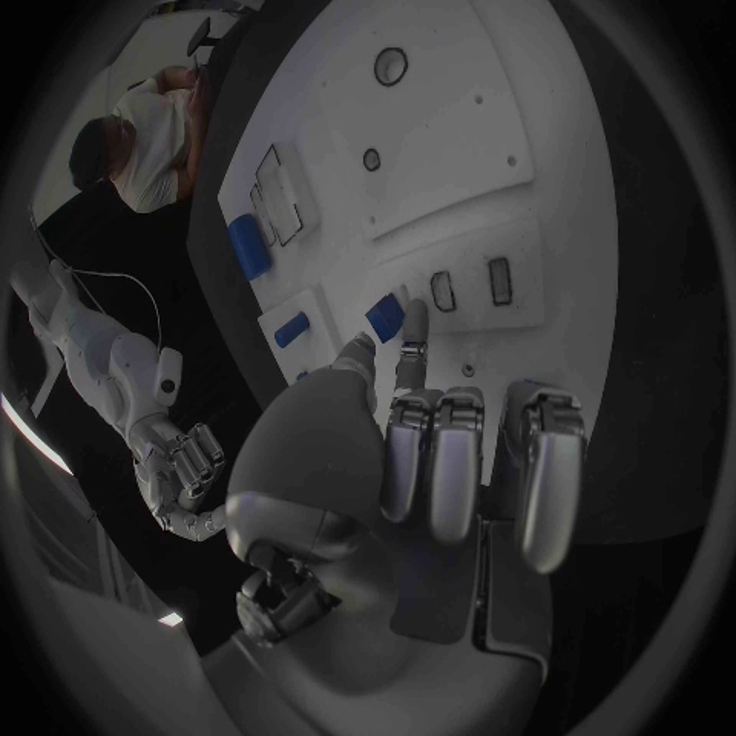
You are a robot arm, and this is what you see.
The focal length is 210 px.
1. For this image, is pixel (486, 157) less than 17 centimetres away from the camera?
yes
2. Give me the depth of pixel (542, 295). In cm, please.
9
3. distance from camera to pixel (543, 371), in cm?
11
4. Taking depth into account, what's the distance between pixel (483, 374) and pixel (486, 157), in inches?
4
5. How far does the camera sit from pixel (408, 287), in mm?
135
